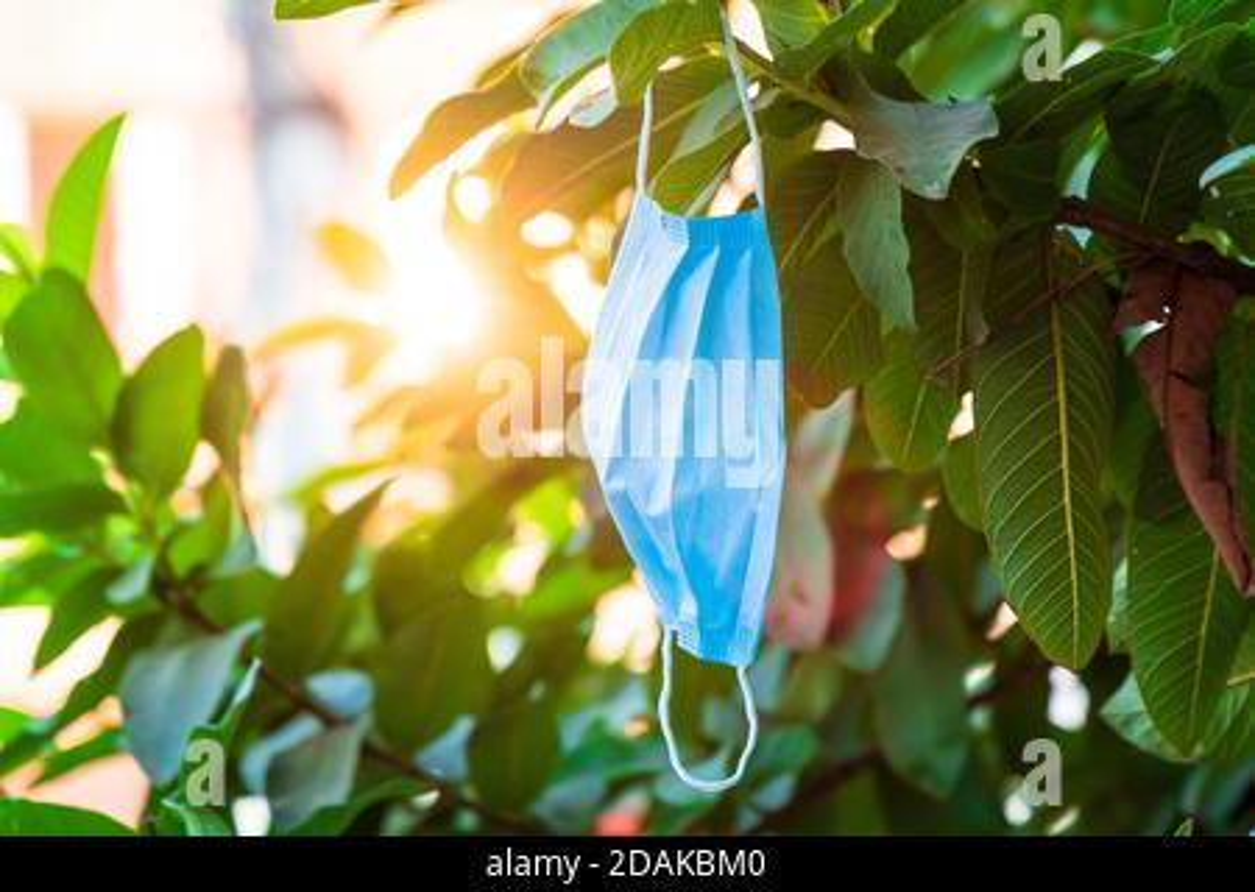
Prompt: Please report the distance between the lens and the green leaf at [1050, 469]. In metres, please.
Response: 1.28 m

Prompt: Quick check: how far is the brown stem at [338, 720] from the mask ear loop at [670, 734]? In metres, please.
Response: 0.46 m

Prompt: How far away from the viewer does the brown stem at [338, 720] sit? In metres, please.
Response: 1.70 m

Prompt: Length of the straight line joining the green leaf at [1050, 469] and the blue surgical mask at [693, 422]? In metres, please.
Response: 0.16 m

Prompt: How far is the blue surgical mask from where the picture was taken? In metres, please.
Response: 1.19 m

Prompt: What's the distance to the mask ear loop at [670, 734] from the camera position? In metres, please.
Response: 1.27 m

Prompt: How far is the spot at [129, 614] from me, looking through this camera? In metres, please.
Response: 1.67 m

